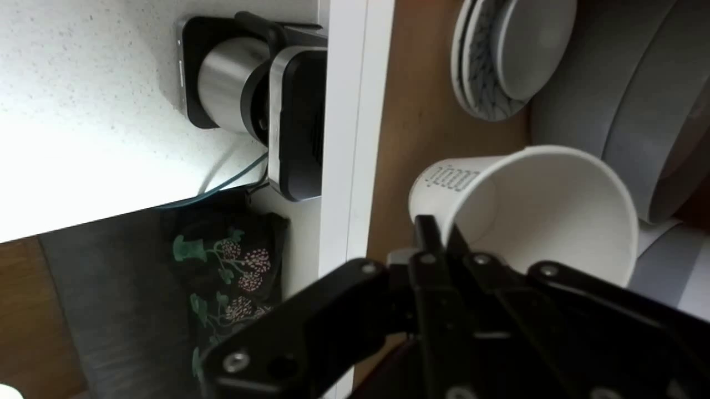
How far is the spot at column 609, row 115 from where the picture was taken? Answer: 0.247 metres
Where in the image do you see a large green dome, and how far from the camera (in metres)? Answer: no large green dome in view
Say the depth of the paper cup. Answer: 0.200 metres
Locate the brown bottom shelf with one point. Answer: column 421, row 116
